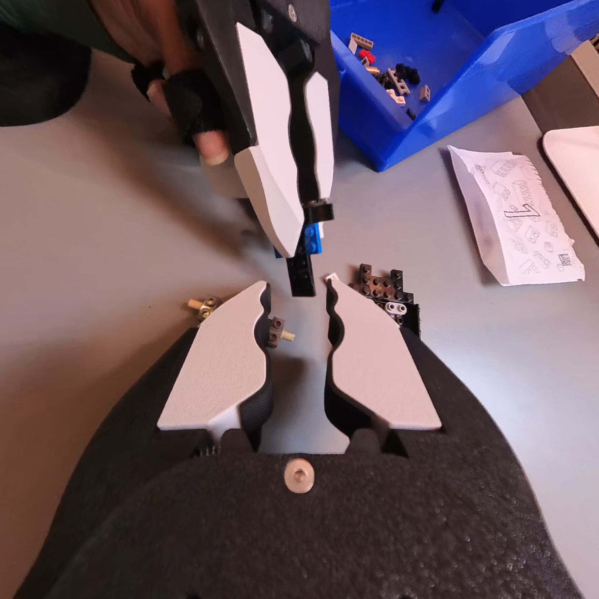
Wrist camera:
Question: how far is point [341, 265] from point [304, 331] in real life
Answer: 57mm.

Question: Which has the lower depth value, point [304, 331] or point [354, 183]?
Answer: Point [304, 331].

Question: Depth-wise, which is further back, point [104, 400] or point [341, 265]?
Answer: Point [341, 265].

